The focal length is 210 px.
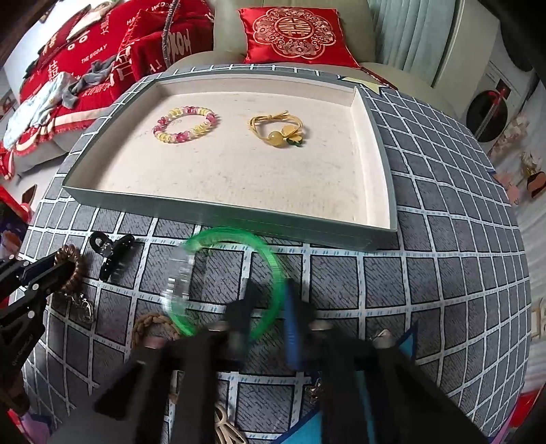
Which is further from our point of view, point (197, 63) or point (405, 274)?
point (197, 63)

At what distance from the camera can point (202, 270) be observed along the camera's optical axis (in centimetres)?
13.3

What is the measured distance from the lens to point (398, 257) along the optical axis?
13.7cm

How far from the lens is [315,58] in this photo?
519 millimetres

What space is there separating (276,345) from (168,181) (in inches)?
5.98

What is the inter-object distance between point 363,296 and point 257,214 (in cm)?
8.7

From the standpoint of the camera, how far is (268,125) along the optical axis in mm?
193

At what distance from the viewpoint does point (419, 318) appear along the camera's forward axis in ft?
0.380

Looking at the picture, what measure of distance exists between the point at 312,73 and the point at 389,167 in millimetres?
273

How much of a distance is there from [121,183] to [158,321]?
0.449 ft

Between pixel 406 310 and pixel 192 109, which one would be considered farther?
pixel 192 109

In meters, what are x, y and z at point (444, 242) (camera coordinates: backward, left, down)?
(-0.142, -0.163, 0.008)

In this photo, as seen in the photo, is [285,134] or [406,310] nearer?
[406,310]

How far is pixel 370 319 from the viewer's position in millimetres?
119

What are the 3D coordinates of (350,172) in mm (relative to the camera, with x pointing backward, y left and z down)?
(-170, -73, -53)

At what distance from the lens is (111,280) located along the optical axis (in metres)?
0.127

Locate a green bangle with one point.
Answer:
(232, 236)

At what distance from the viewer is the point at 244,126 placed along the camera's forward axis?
0.635 ft
